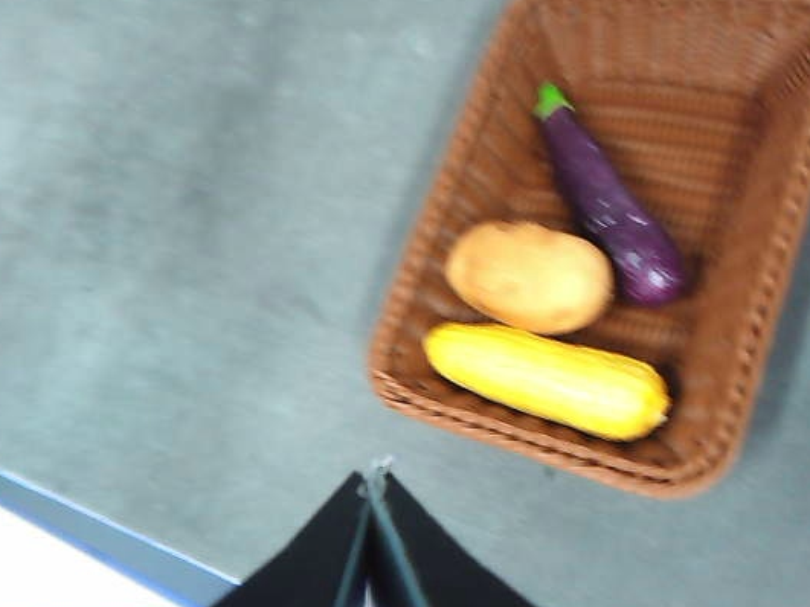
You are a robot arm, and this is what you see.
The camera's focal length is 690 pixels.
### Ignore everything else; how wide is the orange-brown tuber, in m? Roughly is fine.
0.06 m

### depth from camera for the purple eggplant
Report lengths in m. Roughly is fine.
0.38 m

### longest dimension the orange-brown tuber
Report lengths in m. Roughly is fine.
0.09 m

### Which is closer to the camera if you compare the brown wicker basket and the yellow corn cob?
the yellow corn cob

